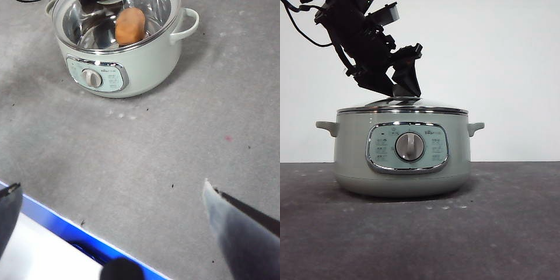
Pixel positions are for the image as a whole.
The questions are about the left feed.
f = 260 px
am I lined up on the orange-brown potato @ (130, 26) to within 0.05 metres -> Nope
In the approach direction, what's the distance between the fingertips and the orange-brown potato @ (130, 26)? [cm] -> 43.6 centimetres
